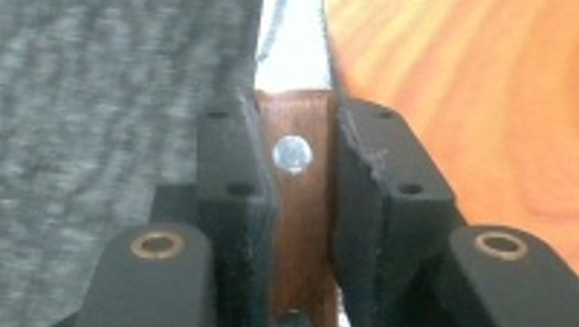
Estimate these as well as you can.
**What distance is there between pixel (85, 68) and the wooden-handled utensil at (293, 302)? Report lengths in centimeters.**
9.0

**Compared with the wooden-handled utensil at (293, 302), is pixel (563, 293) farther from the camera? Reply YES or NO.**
NO

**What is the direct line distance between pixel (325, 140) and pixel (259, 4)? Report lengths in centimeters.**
6.7

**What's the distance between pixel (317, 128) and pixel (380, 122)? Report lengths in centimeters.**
1.1

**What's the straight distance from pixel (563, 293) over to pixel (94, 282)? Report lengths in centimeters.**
5.4

